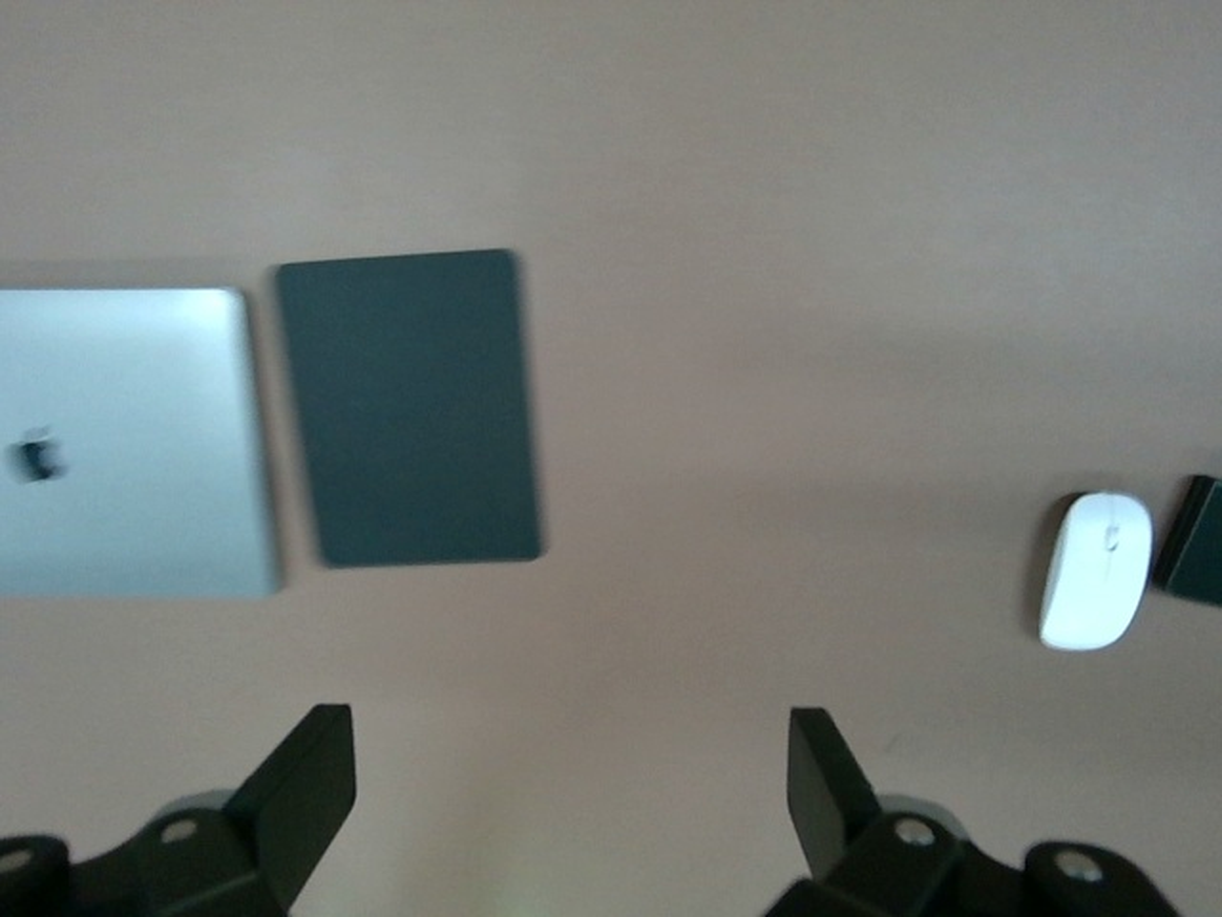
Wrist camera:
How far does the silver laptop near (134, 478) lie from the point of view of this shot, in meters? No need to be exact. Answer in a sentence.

The silver laptop near (134, 478) appears at a camera distance of 0.49 meters.

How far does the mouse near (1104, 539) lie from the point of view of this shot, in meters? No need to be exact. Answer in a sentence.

The mouse near (1104, 539) appears at a camera distance of 0.48 meters.

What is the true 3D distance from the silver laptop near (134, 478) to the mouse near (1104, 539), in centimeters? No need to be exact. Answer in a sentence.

The silver laptop near (134, 478) and the mouse near (1104, 539) are 64 centimeters apart.

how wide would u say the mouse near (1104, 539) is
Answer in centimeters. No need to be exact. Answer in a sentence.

The real-world width of the mouse near (1104, 539) is close to 6 centimeters.

